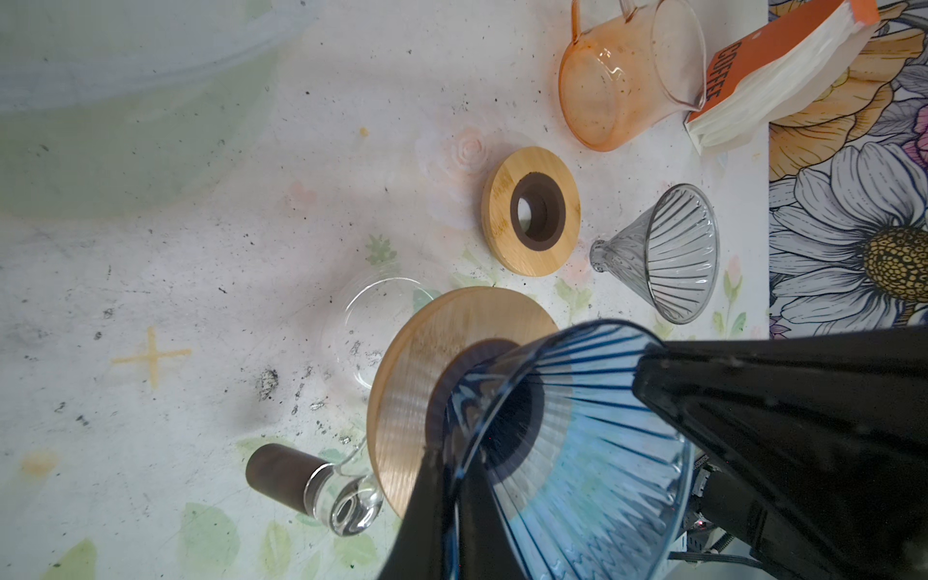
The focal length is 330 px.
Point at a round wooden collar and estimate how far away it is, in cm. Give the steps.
Location: (469, 317)
Edge pixels: (371, 459), (512, 290)
Apparent span = √((512 − 371)² + (459 − 290)²) = 220 px
Physical span ≈ 8.7 cm
Distance from the camera = focal length × physical span ÷ apparent span = 330 × 8.7 ÷ 220 = 13.0 cm
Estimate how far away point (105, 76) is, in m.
0.168
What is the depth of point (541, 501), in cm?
14.0
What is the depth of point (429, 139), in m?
0.252
